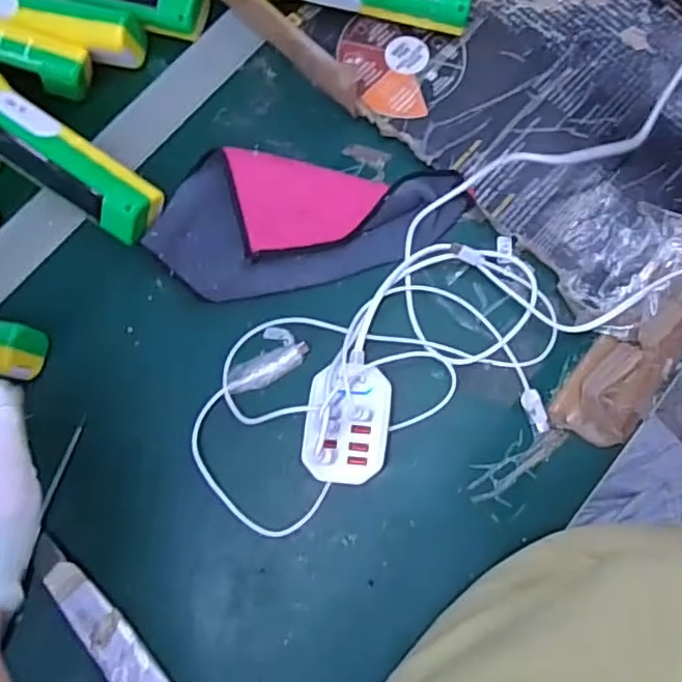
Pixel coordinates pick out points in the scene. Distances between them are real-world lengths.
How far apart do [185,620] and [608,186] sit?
0.405 m

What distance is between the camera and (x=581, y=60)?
1.444 ft

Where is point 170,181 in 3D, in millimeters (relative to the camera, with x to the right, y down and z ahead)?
(-118, -117, 466)

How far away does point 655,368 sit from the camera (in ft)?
1.258

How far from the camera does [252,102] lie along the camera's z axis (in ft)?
1.579

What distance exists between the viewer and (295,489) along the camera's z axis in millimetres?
428

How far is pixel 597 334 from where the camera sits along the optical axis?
0.413 metres

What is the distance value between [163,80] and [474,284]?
0.928ft

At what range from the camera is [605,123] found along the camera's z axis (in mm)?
427

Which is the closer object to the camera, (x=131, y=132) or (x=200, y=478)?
(x=200, y=478)

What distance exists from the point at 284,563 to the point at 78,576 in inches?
5.03

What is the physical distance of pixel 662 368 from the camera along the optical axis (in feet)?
1.264

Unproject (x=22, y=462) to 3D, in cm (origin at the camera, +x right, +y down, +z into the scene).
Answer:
(-15.5, 5.8, 34.7)

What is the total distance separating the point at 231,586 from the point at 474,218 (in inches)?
11.54

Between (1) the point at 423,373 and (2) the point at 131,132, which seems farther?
(2) the point at 131,132

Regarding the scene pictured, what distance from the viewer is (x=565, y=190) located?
16.70 inches

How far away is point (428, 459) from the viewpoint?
42.1 centimetres

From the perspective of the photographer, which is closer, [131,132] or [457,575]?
[457,575]

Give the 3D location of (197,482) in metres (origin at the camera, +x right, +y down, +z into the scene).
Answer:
(-0.088, 0.089, 0.432)

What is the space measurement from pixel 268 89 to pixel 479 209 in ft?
0.619

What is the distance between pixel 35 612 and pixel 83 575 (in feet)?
0.121
